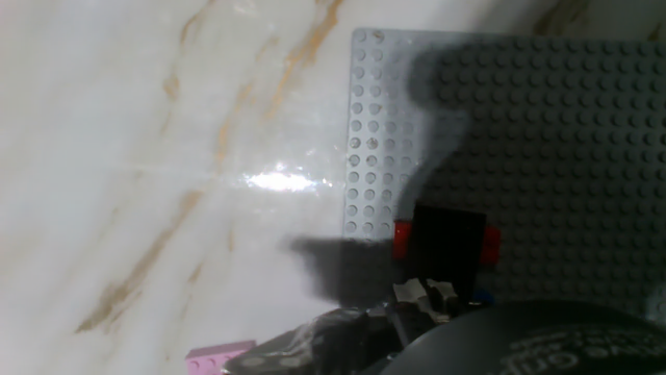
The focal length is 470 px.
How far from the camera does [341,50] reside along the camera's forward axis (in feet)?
0.71

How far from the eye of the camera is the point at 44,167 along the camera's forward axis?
225mm

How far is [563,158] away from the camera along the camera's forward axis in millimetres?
218

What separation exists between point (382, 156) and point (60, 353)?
188mm

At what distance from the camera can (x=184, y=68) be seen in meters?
0.22

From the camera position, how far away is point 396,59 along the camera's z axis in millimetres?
214

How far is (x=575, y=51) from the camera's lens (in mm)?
213

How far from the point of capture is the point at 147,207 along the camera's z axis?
22.7 cm

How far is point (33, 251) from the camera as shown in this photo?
0.23m

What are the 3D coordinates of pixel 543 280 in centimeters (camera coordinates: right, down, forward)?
(9.7, 4.3, 22.6)

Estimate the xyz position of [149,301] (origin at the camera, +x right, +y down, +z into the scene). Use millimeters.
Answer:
(-94, 55, 233)

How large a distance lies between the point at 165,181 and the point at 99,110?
44 millimetres

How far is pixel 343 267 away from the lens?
8.98 inches

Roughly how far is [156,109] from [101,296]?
96 millimetres

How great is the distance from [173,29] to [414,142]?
0.400ft

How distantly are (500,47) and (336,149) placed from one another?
0.09m

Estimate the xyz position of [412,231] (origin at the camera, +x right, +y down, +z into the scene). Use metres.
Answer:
(0.032, 0.018, 0.208)

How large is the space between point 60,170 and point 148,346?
95mm
